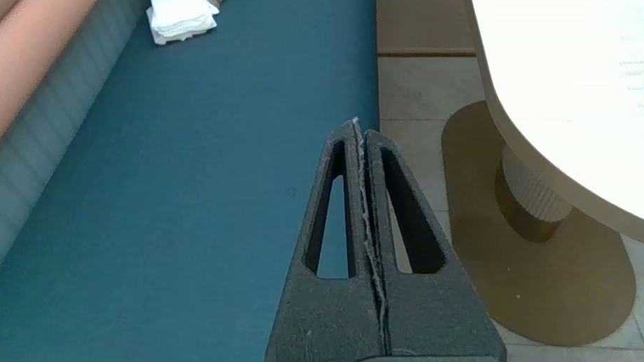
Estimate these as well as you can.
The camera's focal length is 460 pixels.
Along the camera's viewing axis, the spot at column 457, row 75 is 147.3 cm out.
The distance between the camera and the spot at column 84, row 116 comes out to 77.1 cm.
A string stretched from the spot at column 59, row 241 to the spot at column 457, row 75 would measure 124.5 cm.
